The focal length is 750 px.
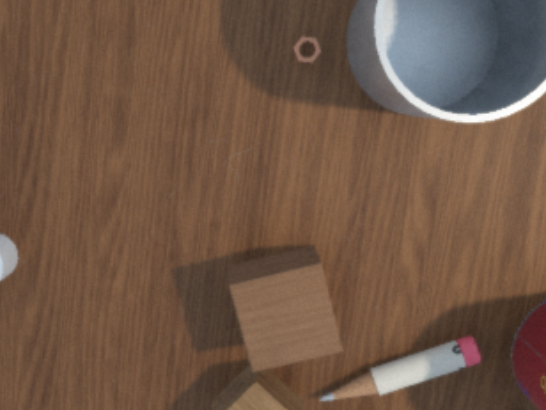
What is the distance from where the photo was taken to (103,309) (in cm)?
43.4

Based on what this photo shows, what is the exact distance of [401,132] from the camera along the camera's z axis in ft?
1.390

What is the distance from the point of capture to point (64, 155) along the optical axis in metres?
0.421

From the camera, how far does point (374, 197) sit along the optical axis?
428 mm

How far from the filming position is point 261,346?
0.389 metres

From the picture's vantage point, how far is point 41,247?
0.428 m

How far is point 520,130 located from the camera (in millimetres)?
425

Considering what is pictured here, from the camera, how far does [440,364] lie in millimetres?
427

